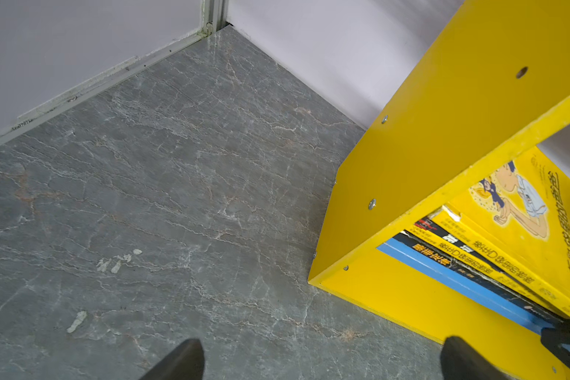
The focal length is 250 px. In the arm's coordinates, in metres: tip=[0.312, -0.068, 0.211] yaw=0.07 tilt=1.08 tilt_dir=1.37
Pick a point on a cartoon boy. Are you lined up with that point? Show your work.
Cartoon boy: pixel (510, 181)
Where the gripper would land if lowered straight down: (226, 367)
Offset right in the picture ~ 0.189 m
Offset up in the picture ~ 0.132 m
Picture right, in the arm's axes = (cos(yaw), sin(yaw)) = (cos(0.07), sin(0.07)) = (0.998, 0.070)
Picture up, in the arm's axes = (-sin(yaw), cos(yaw)) = (-0.070, 0.998)
Move = offset right * picture right + offset up * picture up = 0.189 * (0.998, 0.070) + 0.132 * (-0.070, 0.998) = (0.179, 0.145) m
New position = tip + move = (0.312, -0.068) + (0.179, 0.145) = (0.491, 0.077) m
Distance to move = sqrt(0.179**2 + 0.145**2) = 0.230 m
Lined up (within 0.02 m)? 0.230 >= 0.02, so no
